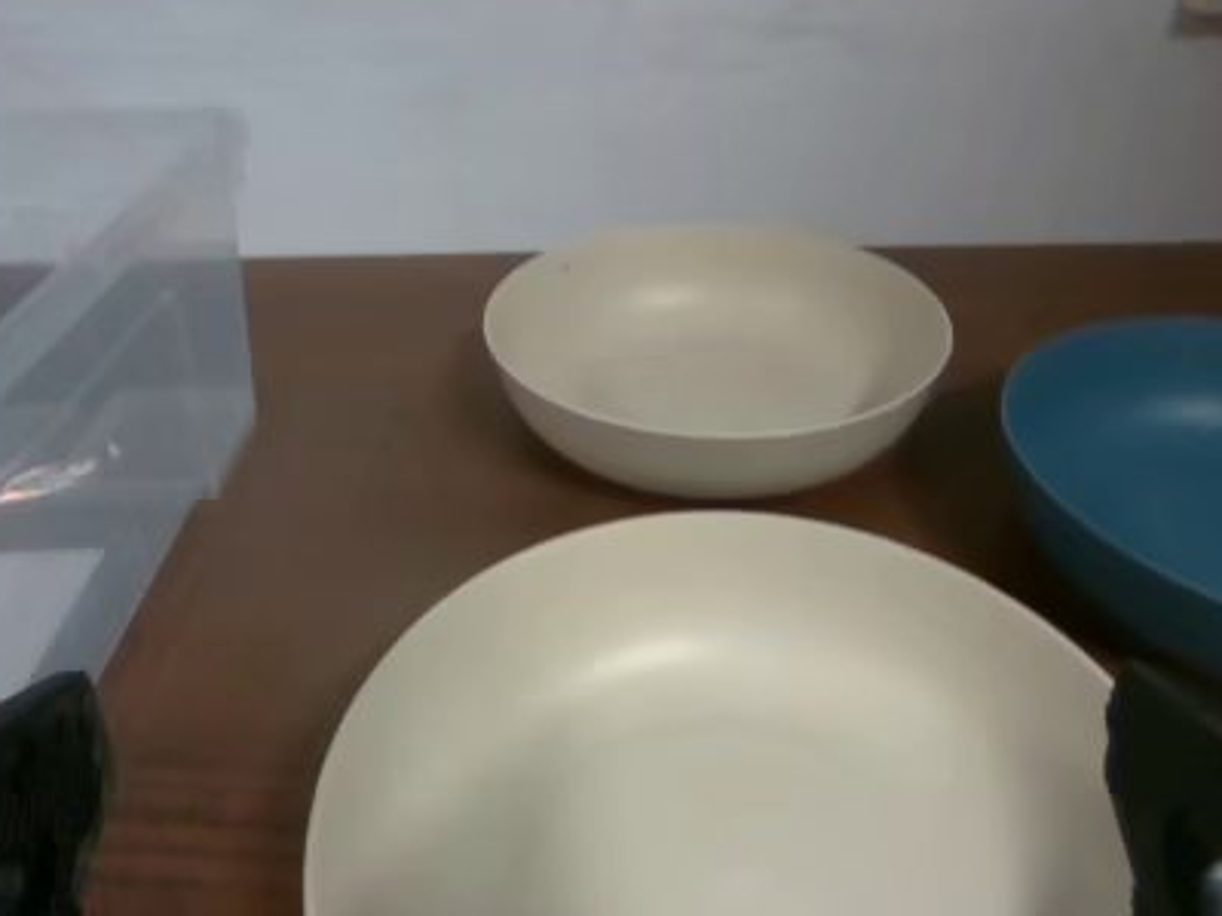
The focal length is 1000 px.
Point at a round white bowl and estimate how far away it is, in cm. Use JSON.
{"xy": [721, 353], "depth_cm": 50.1}
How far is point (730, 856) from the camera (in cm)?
26.2
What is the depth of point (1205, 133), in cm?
58.5
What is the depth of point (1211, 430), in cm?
41.8
